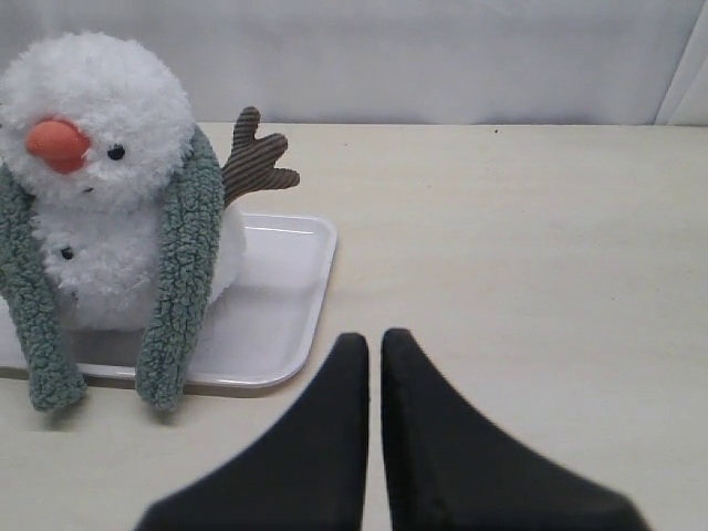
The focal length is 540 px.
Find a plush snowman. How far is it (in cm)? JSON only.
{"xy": [106, 123], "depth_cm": 28.4}
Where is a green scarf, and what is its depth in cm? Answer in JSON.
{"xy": [181, 266], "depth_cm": 30.6}
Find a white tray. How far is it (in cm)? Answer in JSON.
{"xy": [277, 310], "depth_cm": 40.2}
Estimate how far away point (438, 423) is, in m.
0.077
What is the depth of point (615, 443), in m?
0.313
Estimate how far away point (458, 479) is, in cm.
6.1
